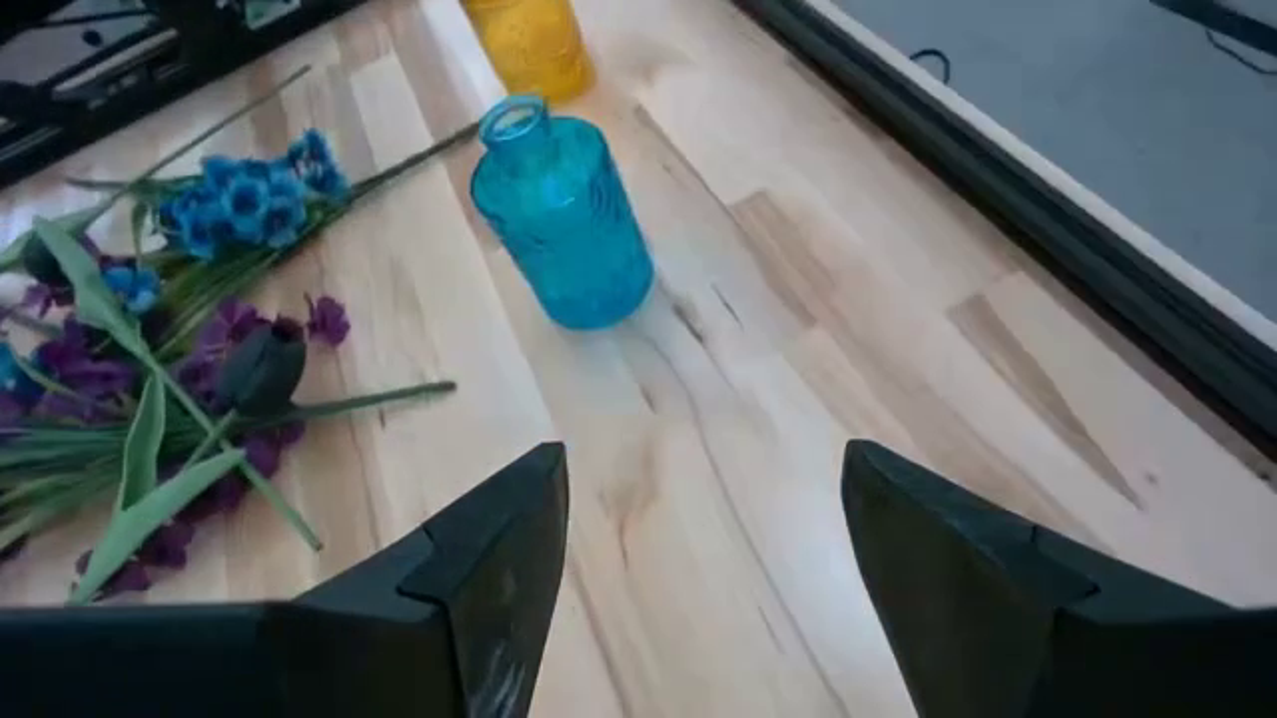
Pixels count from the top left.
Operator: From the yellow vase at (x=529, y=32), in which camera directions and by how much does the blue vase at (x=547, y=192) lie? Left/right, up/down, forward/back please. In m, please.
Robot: right: 0.032; down: 0.135; back: 0.131
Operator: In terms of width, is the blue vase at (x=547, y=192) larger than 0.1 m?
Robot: No
